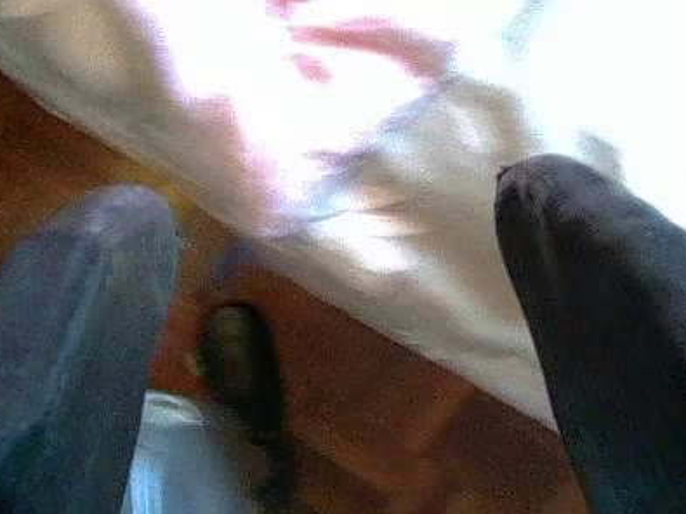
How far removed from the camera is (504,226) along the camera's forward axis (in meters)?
0.100

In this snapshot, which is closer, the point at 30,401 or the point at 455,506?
the point at 30,401

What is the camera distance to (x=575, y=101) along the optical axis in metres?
0.272

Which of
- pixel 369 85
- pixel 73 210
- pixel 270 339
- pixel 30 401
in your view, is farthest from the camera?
pixel 270 339

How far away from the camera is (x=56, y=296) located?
65mm

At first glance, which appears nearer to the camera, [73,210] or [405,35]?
[73,210]

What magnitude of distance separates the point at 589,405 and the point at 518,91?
21.4 cm

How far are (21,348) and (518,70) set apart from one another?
0.803 feet

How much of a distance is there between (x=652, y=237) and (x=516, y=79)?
0.215 meters

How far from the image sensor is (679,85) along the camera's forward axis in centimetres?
27.4

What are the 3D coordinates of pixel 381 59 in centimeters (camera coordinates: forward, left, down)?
(25.3, -1.4, -7.2)

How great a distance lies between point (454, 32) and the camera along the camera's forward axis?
25.8cm

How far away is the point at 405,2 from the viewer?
0.828 feet

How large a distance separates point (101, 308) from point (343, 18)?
0.667 ft

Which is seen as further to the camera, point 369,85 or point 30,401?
point 369,85

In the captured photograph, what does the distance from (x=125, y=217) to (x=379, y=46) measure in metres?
0.188

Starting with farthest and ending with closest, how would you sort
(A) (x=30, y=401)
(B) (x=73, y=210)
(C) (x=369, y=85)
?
(C) (x=369, y=85) → (B) (x=73, y=210) → (A) (x=30, y=401)

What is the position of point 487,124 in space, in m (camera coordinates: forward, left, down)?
(0.272, -0.056, -0.052)

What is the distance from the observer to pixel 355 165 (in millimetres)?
266

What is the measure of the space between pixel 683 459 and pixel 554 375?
0.025 meters

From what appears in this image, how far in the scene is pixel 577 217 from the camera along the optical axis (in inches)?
3.06

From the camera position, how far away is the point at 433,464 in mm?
714

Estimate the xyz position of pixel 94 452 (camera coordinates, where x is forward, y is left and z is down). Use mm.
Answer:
(67, 24, 19)
